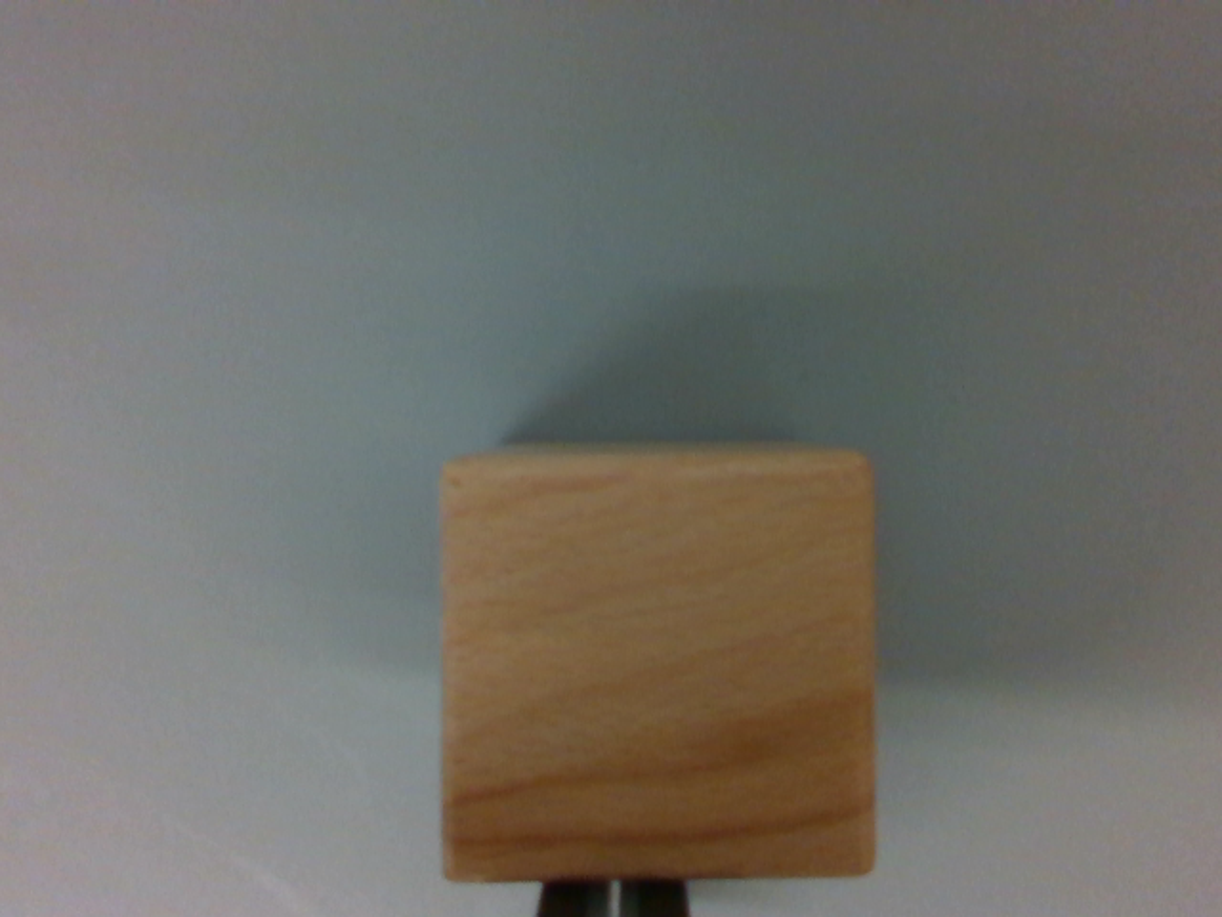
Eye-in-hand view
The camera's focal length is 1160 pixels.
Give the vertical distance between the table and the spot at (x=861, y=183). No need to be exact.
It's 0 cm up.
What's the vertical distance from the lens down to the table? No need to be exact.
The camera is at 16 cm.
